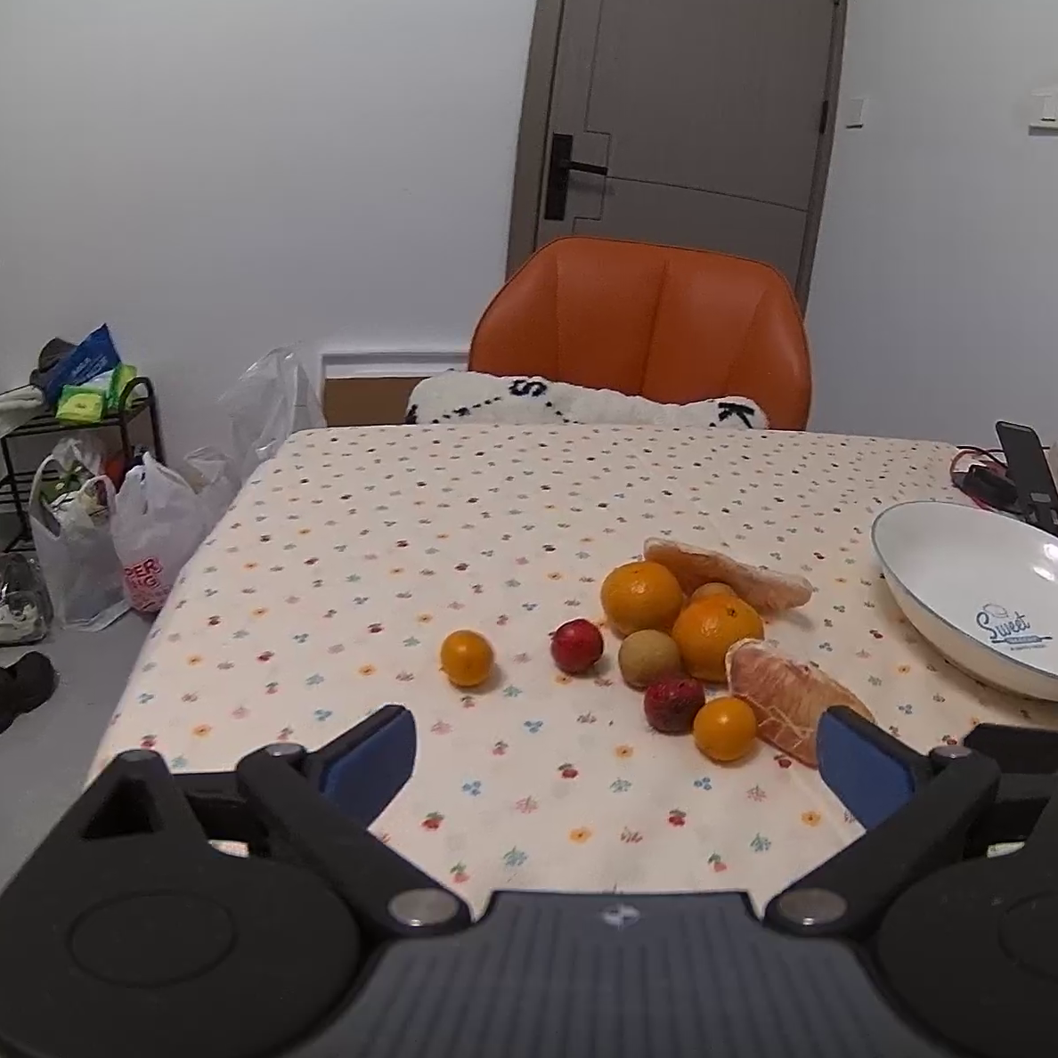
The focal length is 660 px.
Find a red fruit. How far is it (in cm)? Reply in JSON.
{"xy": [578, 642], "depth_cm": 29.1}
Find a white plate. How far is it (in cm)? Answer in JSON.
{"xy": [1008, 601], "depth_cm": 38.9}
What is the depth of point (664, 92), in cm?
145.5
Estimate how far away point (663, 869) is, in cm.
21.1
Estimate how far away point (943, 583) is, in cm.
39.8
